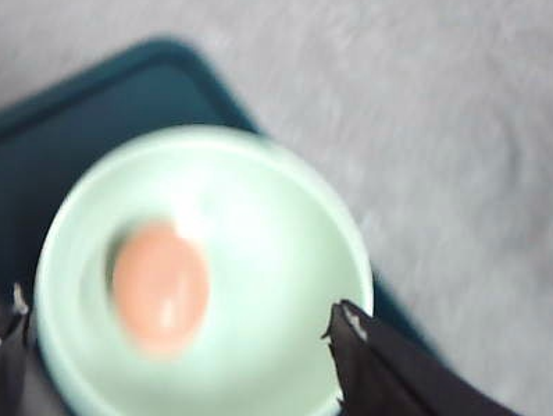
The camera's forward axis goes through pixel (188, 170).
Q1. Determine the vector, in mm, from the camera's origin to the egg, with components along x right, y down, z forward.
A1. (-14, 49, 312)

